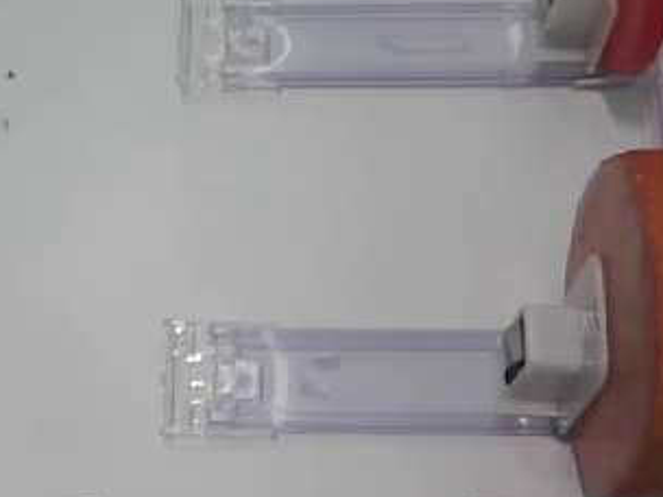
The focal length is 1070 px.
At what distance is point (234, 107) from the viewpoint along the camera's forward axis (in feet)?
1.25

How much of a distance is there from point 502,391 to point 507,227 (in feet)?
0.19

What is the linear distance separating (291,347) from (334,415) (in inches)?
1.05

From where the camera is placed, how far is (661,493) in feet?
0.91

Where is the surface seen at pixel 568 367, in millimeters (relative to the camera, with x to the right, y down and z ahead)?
(66, 33, 301)

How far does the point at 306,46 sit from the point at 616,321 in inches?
6.56

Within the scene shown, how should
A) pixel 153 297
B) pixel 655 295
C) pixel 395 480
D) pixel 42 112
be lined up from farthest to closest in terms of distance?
pixel 42 112
pixel 153 297
pixel 395 480
pixel 655 295

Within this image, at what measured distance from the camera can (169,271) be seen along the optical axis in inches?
14.05

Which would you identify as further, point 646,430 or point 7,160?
point 7,160

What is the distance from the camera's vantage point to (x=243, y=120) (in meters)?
0.38

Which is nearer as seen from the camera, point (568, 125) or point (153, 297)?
point (153, 297)

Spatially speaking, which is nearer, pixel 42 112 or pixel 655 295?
pixel 655 295

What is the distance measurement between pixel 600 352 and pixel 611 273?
0.84 inches

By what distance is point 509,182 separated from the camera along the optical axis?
37.3 centimetres

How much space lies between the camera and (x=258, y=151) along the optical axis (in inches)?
14.80

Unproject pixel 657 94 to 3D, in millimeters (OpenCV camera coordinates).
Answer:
(114, -54, 387)

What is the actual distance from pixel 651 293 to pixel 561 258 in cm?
10.6

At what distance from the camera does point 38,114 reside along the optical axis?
1.244 ft

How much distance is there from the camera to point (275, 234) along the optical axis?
1.192 feet

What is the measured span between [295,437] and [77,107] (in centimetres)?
14.3

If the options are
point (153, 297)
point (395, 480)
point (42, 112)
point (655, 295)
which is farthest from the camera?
point (42, 112)

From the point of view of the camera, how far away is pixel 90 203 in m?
0.37

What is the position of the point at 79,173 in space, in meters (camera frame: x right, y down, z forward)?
(-0.088, -0.026, 0.371)
